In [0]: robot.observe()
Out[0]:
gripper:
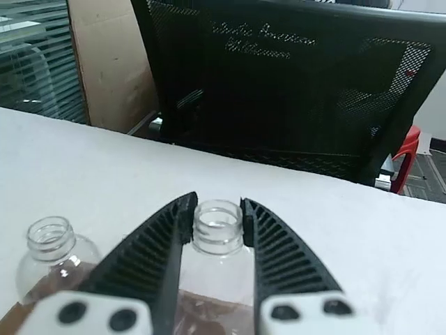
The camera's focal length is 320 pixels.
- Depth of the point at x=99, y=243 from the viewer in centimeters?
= 31.7
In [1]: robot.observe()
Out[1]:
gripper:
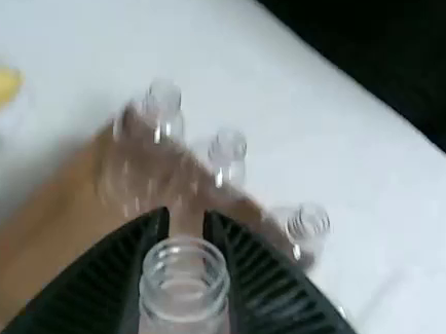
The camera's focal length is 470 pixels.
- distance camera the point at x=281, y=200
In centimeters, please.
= 40.5
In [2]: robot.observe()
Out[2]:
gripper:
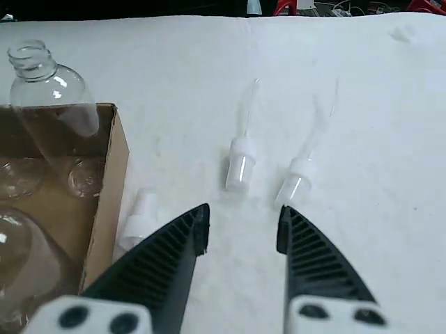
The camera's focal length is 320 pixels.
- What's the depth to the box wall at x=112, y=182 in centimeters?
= 21.3
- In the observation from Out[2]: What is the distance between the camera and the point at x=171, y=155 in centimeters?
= 27.0
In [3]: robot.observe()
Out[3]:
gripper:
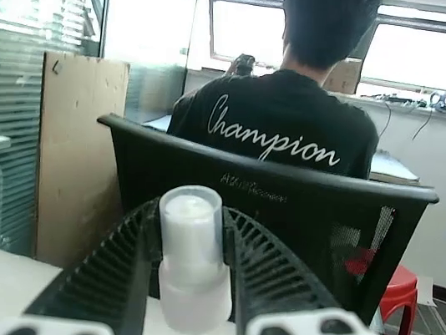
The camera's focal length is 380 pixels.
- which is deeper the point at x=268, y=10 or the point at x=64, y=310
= point at x=268, y=10
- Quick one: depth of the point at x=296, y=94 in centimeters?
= 67.4
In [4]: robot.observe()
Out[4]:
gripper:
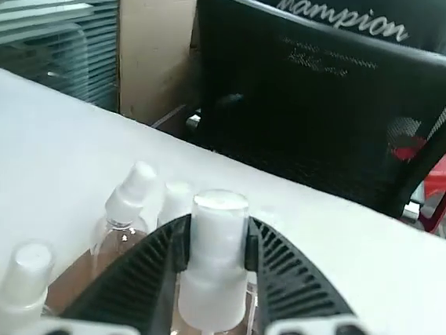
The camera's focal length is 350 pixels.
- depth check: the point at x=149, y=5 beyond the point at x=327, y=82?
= yes
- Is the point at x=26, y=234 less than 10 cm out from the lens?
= no
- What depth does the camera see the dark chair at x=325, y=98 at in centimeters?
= 58.1
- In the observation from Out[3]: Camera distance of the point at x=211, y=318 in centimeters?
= 13.6
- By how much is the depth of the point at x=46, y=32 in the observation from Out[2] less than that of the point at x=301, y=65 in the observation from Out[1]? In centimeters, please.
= 12.6
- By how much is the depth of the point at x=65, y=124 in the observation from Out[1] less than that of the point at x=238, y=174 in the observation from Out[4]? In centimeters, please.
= 11.5
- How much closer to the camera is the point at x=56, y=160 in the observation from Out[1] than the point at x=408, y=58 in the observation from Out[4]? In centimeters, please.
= 14.9
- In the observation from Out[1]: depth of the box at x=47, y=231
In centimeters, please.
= 31.3
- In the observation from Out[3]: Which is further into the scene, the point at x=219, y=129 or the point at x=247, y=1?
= point at x=247, y=1
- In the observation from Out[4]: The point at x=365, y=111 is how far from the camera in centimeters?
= 56.6
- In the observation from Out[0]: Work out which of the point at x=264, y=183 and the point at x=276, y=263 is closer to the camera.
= point at x=276, y=263
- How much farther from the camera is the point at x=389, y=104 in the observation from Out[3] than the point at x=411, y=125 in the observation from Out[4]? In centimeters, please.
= 138.6
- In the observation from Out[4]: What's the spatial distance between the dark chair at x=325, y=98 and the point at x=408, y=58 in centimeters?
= 12.9
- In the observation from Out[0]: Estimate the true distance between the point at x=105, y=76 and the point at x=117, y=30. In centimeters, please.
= 14.0
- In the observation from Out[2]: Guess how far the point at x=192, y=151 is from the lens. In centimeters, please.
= 27.2
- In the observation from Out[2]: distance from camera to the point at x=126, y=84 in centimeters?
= 33.0
